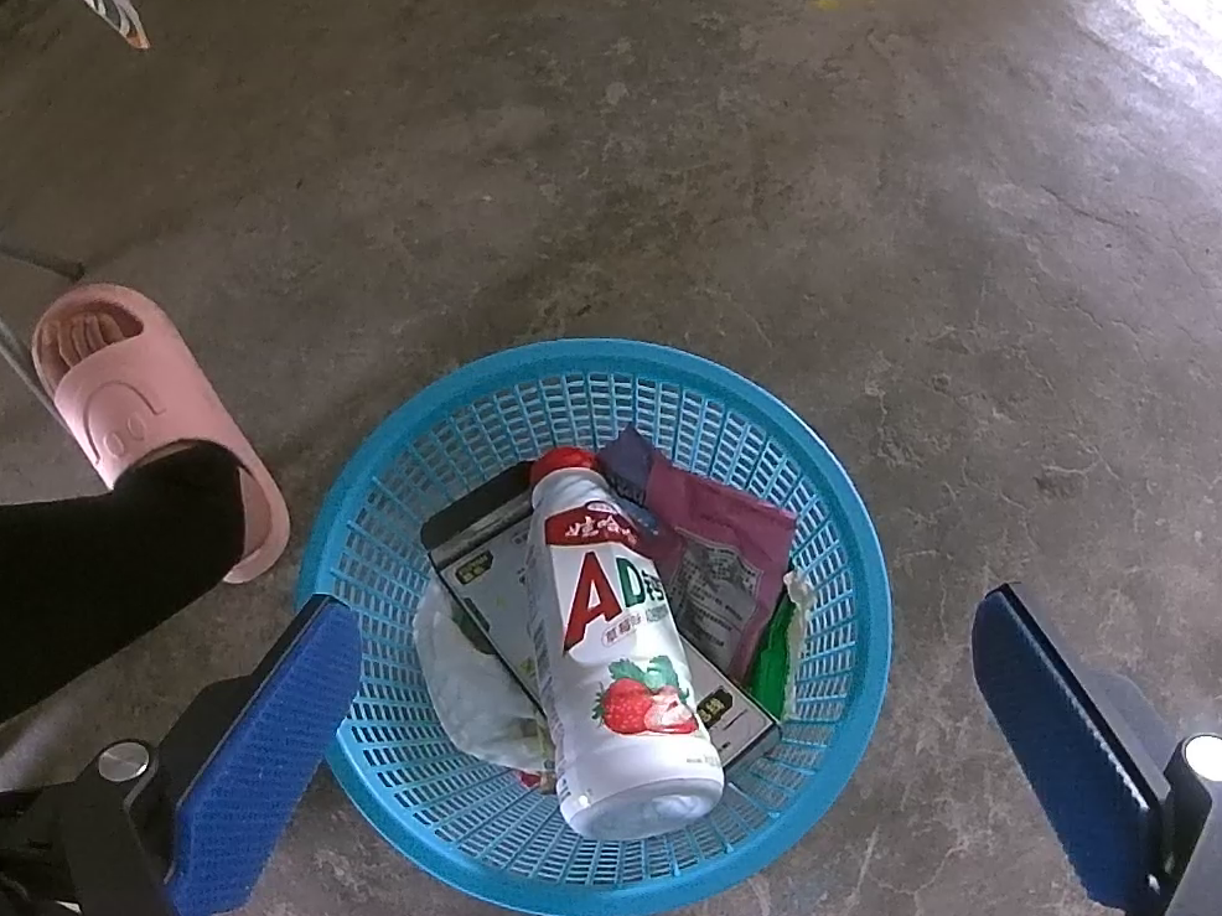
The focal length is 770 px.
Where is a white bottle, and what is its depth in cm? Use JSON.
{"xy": [617, 650], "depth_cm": 29.4}
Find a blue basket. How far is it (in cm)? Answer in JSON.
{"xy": [435, 826], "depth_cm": 27.3}
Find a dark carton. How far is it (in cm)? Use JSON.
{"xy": [479, 547], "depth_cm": 40.4}
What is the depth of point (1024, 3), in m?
0.855
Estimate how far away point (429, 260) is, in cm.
65.3
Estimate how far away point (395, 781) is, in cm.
28.8
